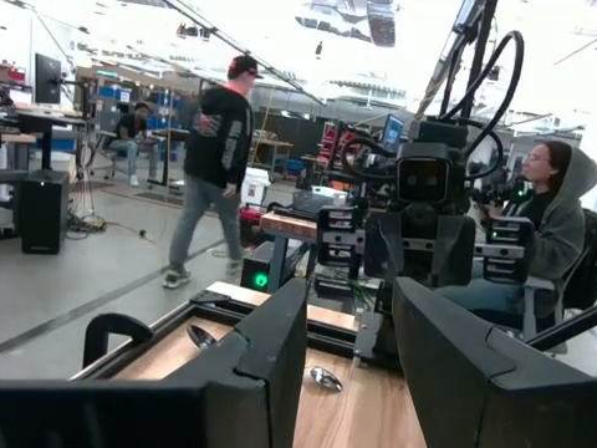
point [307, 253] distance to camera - 272.9 cm.
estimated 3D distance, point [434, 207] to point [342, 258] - 9.5 cm.
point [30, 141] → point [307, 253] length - 265.6 cm.
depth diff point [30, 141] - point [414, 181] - 318.6 cm.
